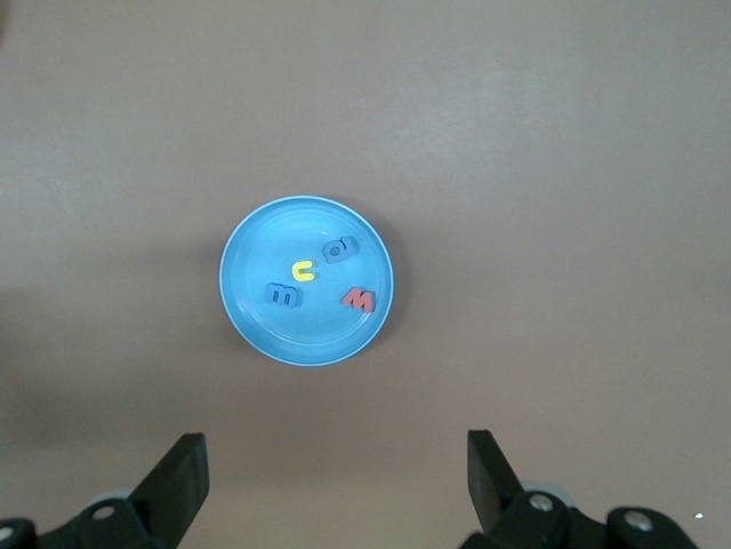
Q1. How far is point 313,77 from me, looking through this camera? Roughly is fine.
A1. Approximately 47cm.

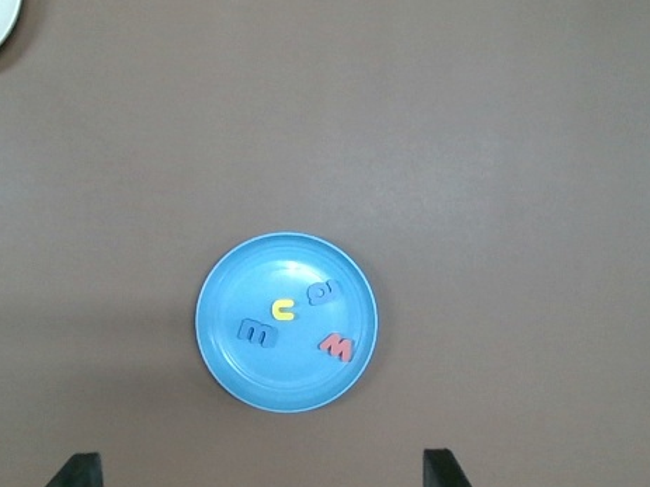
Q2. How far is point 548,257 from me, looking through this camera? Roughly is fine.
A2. Approximately 62cm.

